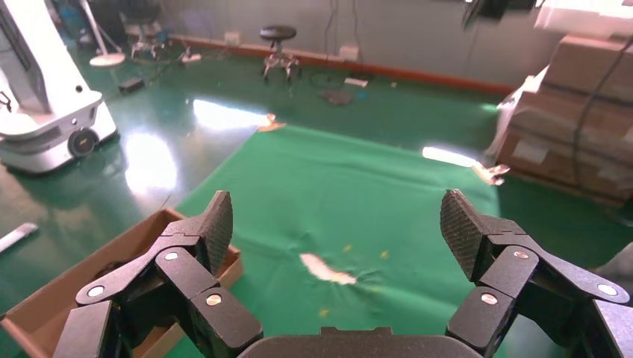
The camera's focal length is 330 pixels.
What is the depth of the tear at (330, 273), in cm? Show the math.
Physical size ≈ 8.9 cm
Opposite edges: (300, 257), (347, 283)
Apparent size = √((347 − 300)² + (283 − 257)²) = 54 px
Depth = focal length × physical size / apparent size = 330 × 8.9 / 54 = 54.4 cm
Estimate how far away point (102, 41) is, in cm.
356.0
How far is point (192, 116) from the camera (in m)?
2.52
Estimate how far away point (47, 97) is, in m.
1.82
